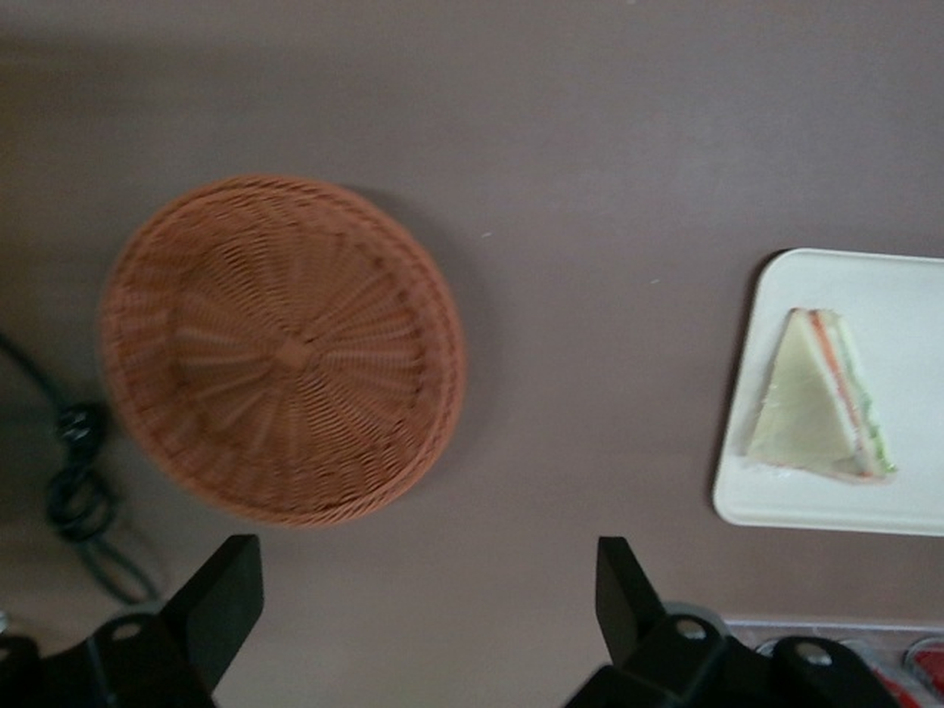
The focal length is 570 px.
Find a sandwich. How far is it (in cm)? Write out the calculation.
Location: (819, 406)
Edge pixels: (817, 473), (848, 332)
Span in the image = √((848 − 817)² + (473 − 332)²) = 144 px
Actual span ≈ 13.7 cm
Depth = focal length × actual span ÷ span in the image = 570 × 13.7 ÷ 144 = 54.2 cm
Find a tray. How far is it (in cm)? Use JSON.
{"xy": [903, 301], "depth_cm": 49.6}
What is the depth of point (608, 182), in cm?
46.8
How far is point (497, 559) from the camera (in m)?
0.57
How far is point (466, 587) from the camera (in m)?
0.58
